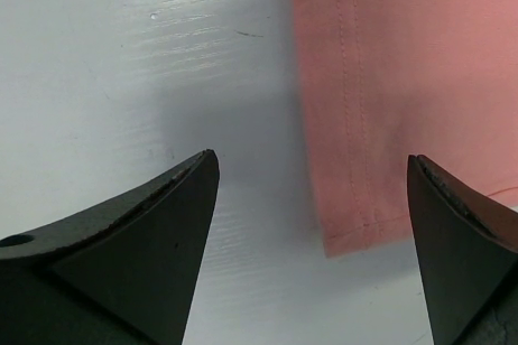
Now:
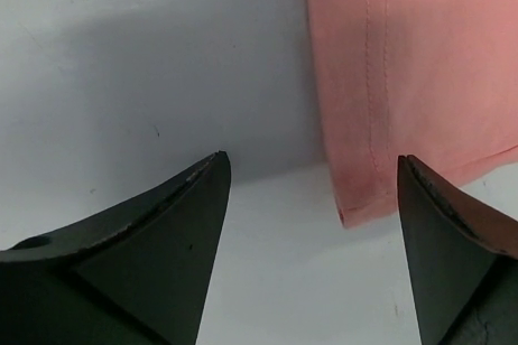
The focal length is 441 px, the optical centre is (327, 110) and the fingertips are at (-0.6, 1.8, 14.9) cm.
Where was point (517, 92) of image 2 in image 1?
[486, 143]
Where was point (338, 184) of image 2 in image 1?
[322, 214]
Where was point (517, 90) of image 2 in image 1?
[486, 141]
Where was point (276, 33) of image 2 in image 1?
[271, 78]
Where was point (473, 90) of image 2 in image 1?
[444, 138]
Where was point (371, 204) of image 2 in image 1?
[351, 234]
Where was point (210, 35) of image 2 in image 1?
[220, 76]
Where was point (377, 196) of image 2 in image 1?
[356, 227]
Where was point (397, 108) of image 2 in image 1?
[374, 149]
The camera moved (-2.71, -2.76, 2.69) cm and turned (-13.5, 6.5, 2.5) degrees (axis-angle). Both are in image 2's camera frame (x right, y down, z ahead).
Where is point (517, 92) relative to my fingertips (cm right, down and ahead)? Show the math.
Match in image 1: (486, 143)
Lens distortion: small
Without the rotation = (486, 143) rotated by (13.5, -6.5, -2.5) degrees = (432, 33)
Disparity in x = 432 − 517 = -85 px
Pixels from centre = 432 − 327 = 105 px
Depth = (focal length × move right − pixels from centre × move ahead) / disparity = (441 × (-2.71) − 105 × 2.69) / (-85) = (-1195.11 − 282.45) / (-85) = -1477.56 / (-85) = 17.4 cm
Right of the camera = (x − centre x) × depth / focal length = (517 − 327) × 17.4 / 441 = 7.5 cm
Down from the camera = (y − centre y) × depth / focal length = (92 − 110) × 17.4 / 441 = -0.7 cm
From the fingertips = (right, down, depth) − fingertips = (7.5, -0.7, 17.4) − (-0.6, 1.8, 14.9) = (8.1, -2.5, 2.5) cm
Between the fingers? no
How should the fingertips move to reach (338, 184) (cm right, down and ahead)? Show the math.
Match in image 1: (322, 214)
Lens distortion: small
Without the rotation = (322, 214) rotated by (13.5, -6.5, -2.5) degrees = (275, 110)
Disparity in y = 110 − 184 = -74 px
Pixels from centre = 110 − 110 = 0 px
Depth = (focal length × move down − pixels from centre × move ahead) / disparity = (441 × (-2.76) − 0 × 2.69) / (-74) = (-1217.16 − 0) / (-74) = -1217.16 / (-74) = 16.4 cm
Right of the camera = (x − centre x) × depth / focal length = (338 − 327) × 16.4 / 441 = 0.4 cm
Down from the camera = (y − centre y) × depth / focal length = (184 − 110) × 16.4 / 441 = 2.8 cm
From the fingertips = (right, down, depth) − fingertips = (0.4, 2.8, 16.4) − (-0.6, 1.8, 14.9) = (1.0, 1.0, 1.5) cm
Between the fingers? no
